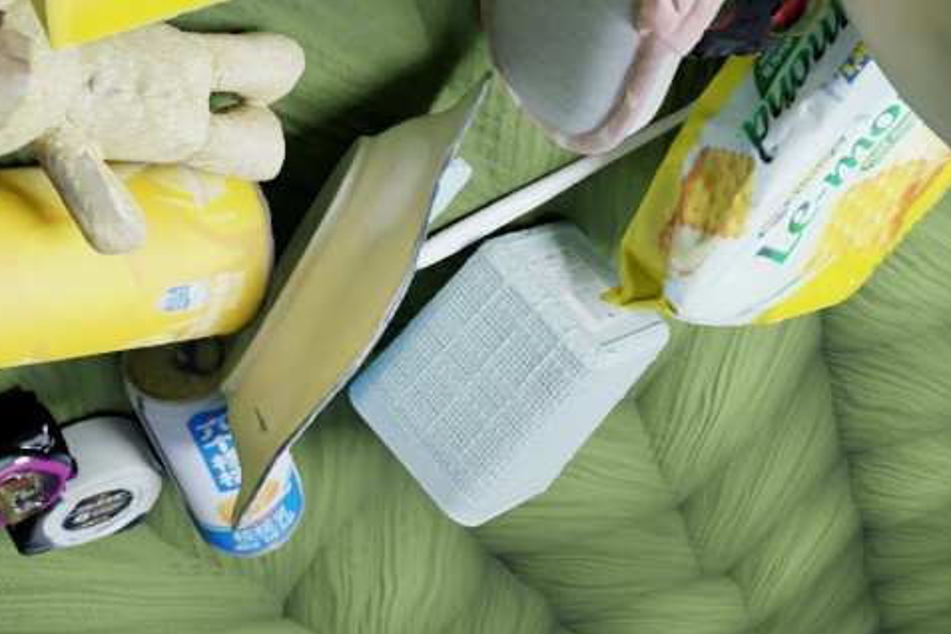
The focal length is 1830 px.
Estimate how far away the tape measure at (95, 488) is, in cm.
81.6
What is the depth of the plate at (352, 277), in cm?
69.3
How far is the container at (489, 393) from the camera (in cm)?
84.7
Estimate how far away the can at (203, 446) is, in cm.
79.4
